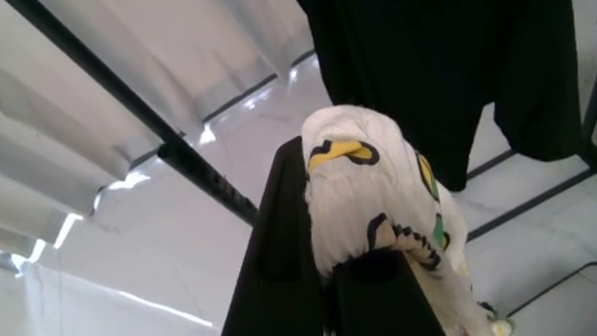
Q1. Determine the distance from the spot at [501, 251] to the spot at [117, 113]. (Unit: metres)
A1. 1.182

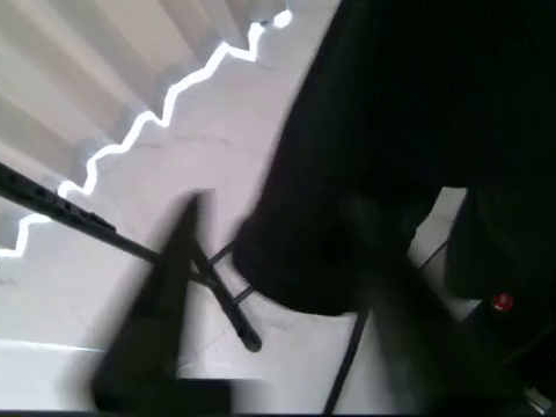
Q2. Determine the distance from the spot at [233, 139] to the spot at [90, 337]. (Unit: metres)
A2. 0.776

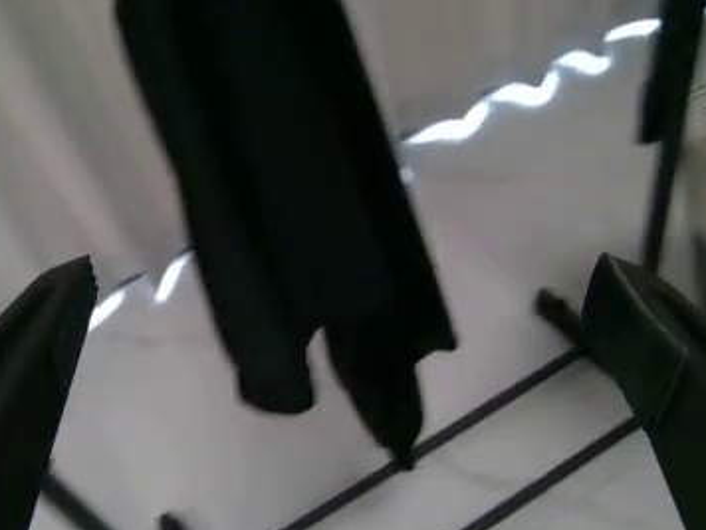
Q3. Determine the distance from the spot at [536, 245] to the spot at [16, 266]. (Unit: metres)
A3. 0.995

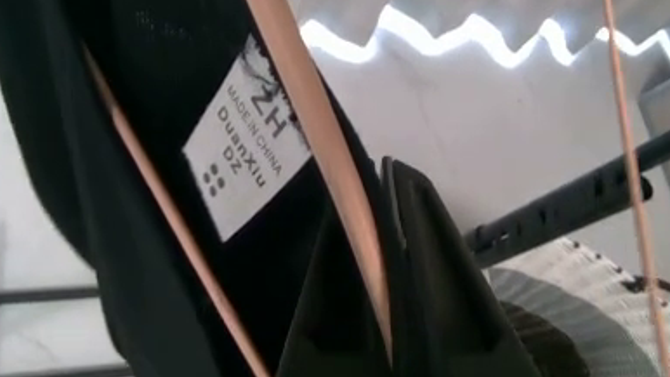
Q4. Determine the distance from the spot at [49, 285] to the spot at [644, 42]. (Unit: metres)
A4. 1.543

